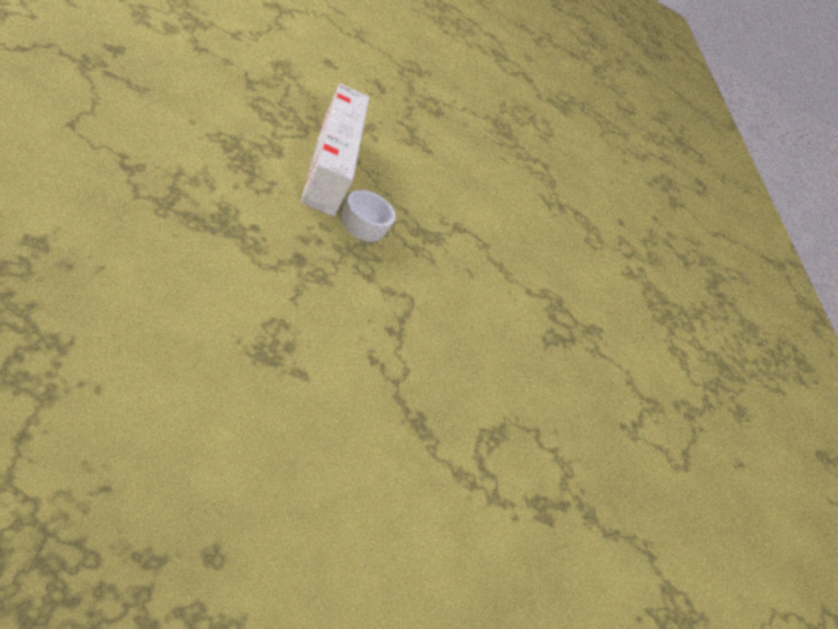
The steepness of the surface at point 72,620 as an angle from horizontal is 0 degrees.
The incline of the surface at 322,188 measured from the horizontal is 90 degrees.
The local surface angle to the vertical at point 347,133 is 90 degrees.
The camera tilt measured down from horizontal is 39 degrees.
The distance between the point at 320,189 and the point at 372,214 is 6.3 cm.
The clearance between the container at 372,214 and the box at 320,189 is 0.5 cm.
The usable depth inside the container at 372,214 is 1.8 cm.
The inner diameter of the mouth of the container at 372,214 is 4.1 cm.
